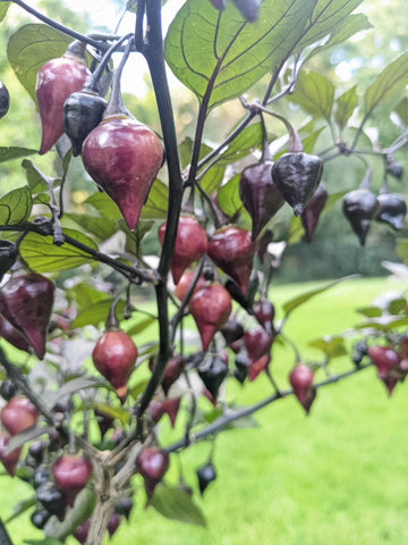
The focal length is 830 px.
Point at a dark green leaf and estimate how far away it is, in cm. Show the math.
Location: (34, 51)
Edge pixels: (18, 78), (50, 26)
Size in the image = sqrt((50 - 18)^2 + (78 - 26)^2) = 61 px
Physical size ≈ 1.9 cm
Depth = focal length * physical size / size in the image = 830 * 1.9 / 61 = 25.9 cm
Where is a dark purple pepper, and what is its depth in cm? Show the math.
Location: (260, 195)
Edge pixels: (254, 240), (257, 165)
Size in the image = sqrt((257 - 254)^2 + (240 - 165)^2) = 75 px
Physical size ≈ 2.2 cm
Depth = focal length * physical size / size in the image = 830 * 2.2 / 75 = 24.3 cm
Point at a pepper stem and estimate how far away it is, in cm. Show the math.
Location: (116, 89)
Edge pixels: (112, 116), (130, 39)
Size in the image = sqrt((130 - 112)^2 + (116 - 39)^2) = 79 px
Physical size ≈ 2.0 cm
Depth = focal length * physical size / size in the image = 830 * 2.0 / 79 = 21.0 cm
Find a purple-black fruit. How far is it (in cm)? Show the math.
Location: (59, 90)
Edge pixels: (40, 153), (75, 41)
Size in the image = sqrt((75 - 40)^2 + (153 - 41)^2) = 117 px
Physical size ≈ 3.2 cm
Depth = focal length * physical size / size in the image = 830 * 3.2 / 117 = 22.7 cm
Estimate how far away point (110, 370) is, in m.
0.279
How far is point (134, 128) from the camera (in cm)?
19.9
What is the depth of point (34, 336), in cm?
25.0
